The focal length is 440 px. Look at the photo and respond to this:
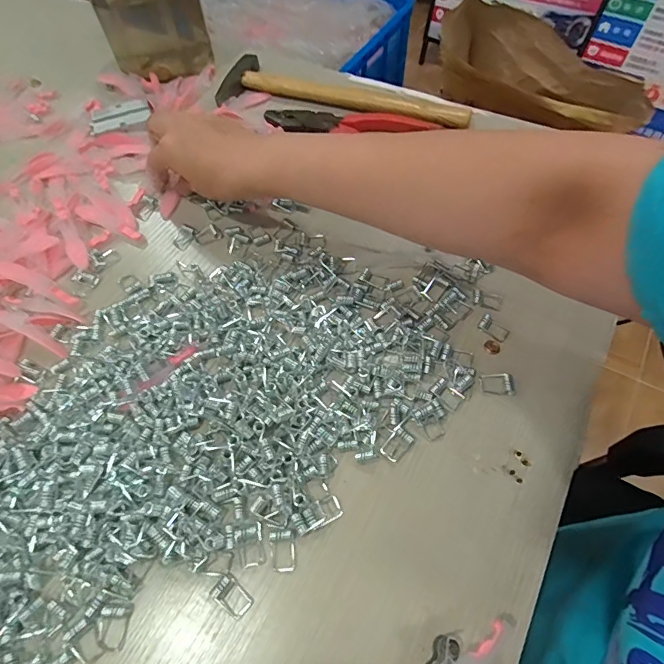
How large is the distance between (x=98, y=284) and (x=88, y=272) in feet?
0.047

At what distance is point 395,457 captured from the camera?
288mm

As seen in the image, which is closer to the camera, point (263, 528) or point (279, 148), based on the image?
point (263, 528)

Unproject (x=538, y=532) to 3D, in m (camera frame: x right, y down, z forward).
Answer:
(0.125, 0.121, 0.264)

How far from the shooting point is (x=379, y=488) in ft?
0.918

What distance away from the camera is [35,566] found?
0.863 ft

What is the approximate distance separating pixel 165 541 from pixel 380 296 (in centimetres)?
22.4

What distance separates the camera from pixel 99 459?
0.293 meters

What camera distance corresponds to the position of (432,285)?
1.139 feet

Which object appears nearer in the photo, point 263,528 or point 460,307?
point 263,528

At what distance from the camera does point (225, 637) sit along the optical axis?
0.806 ft

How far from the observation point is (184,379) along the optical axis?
31.7cm

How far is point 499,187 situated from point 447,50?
790 millimetres

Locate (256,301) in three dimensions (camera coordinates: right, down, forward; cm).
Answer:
(-6.0, -2.4, 34.9)

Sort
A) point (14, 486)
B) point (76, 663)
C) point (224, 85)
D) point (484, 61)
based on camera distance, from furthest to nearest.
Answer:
point (484, 61) → point (224, 85) → point (14, 486) → point (76, 663)

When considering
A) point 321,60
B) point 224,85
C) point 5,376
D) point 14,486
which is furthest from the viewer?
point 321,60

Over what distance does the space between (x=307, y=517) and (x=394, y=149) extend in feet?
0.797

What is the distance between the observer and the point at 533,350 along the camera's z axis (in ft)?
1.053

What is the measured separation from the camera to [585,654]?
272mm

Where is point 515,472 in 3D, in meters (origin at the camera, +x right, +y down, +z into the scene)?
(0.118, 0.090, 0.281)

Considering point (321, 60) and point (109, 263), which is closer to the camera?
point (109, 263)

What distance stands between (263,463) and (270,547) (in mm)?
49

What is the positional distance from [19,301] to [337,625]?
340 mm
